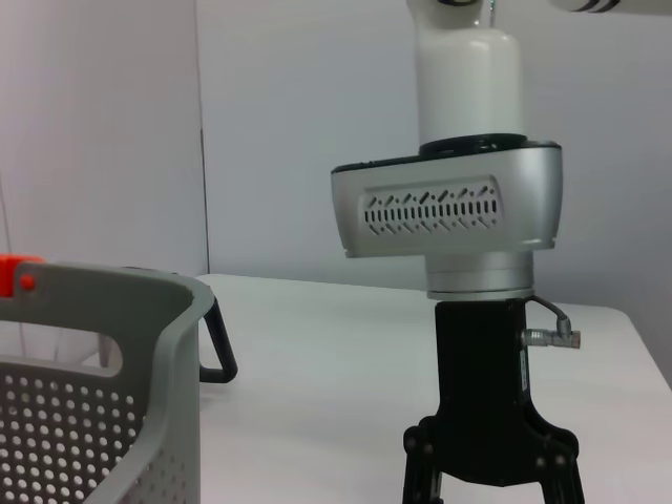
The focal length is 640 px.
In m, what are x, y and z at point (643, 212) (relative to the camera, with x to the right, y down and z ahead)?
(0.418, -0.058, 0.858)

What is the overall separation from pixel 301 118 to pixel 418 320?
0.323 m

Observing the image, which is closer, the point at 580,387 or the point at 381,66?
the point at 580,387

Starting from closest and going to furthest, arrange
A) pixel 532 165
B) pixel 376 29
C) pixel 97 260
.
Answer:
pixel 532 165
pixel 97 260
pixel 376 29

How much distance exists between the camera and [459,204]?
29.8 centimetres

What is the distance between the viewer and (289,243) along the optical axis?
92.6 centimetres

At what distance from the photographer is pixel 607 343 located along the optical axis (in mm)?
714

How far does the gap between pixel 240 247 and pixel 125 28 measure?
13.41 inches

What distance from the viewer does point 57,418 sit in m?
0.379

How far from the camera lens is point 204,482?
1.549 ft

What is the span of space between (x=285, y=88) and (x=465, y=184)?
24.32 inches

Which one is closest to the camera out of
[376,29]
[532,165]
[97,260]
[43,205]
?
[532,165]

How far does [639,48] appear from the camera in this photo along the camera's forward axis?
81.1 centimetres

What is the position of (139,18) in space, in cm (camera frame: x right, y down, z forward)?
(-21.6, -27.2, 73.7)

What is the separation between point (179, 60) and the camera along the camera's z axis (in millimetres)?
832

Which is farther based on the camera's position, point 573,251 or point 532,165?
point 573,251

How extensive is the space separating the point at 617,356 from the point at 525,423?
0.421m

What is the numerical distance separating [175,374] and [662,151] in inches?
30.55

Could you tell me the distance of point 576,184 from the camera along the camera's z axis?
33.93 inches

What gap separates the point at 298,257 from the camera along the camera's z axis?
3.053 feet

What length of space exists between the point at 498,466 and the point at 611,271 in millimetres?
645

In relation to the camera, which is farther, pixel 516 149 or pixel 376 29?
pixel 376 29

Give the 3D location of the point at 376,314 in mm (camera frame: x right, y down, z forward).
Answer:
(59, 72, 785)
